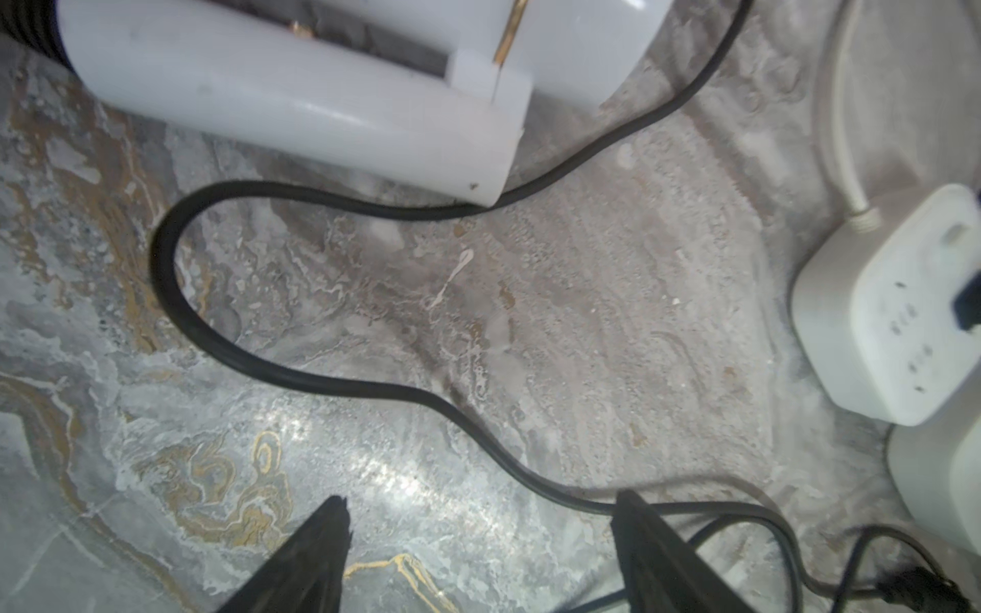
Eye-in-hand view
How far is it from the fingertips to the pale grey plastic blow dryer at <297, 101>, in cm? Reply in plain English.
The gap from the gripper tips to the pale grey plastic blow dryer at <297, 101> is around 11.8 cm.

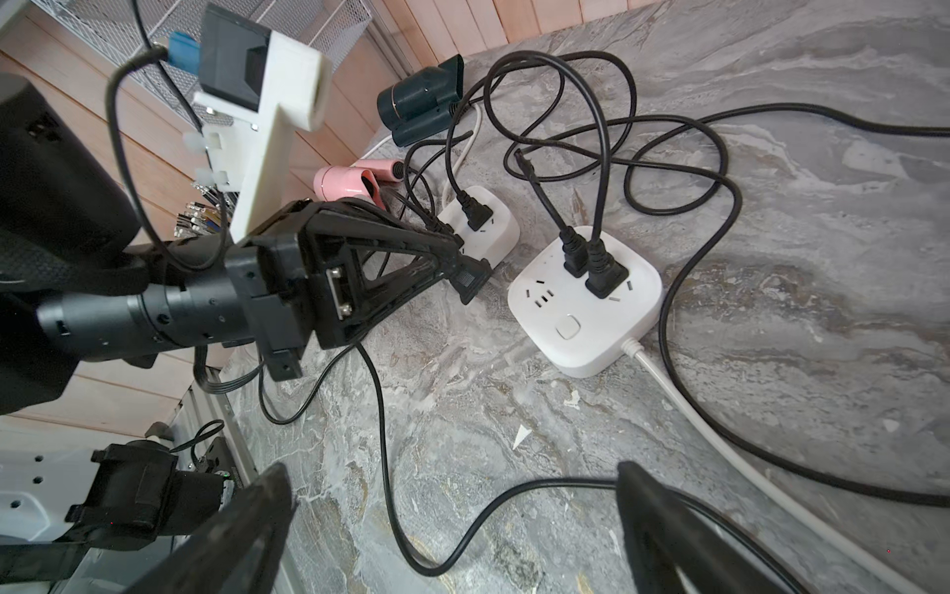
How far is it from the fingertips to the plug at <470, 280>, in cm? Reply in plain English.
The gap from the gripper tips to the plug at <470, 280> is around 13.2 cm.

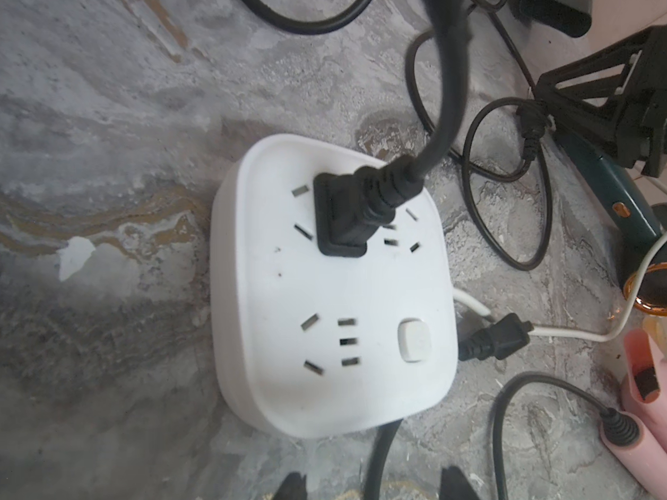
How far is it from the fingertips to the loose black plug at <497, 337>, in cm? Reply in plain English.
The gap from the gripper tips to the loose black plug at <497, 337> is around 12.1 cm.

